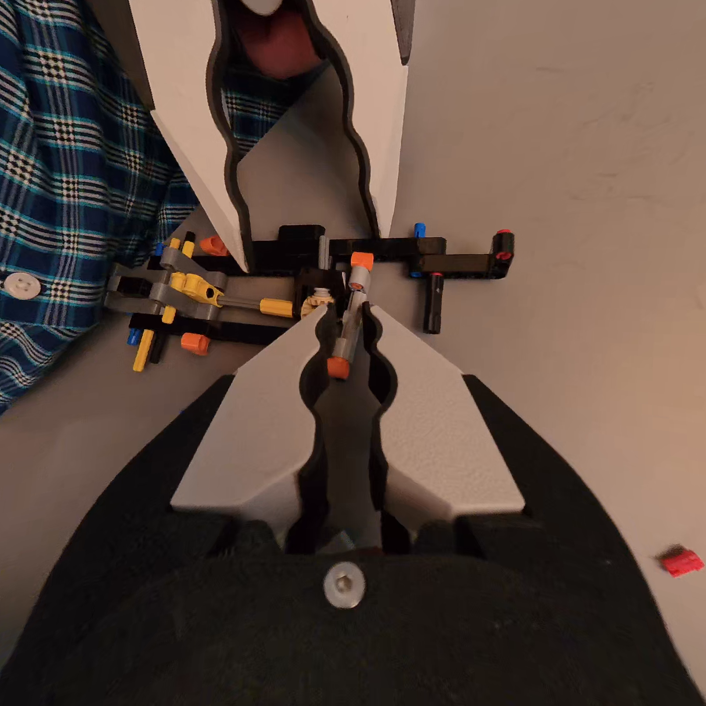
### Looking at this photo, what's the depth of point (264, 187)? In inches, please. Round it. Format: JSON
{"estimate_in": 7}

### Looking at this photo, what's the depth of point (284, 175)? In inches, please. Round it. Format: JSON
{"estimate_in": 7}

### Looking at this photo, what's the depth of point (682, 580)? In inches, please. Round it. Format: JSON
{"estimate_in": 5}

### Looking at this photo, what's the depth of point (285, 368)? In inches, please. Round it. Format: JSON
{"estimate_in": 4}

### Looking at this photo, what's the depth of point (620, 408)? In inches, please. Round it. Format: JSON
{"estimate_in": 5}

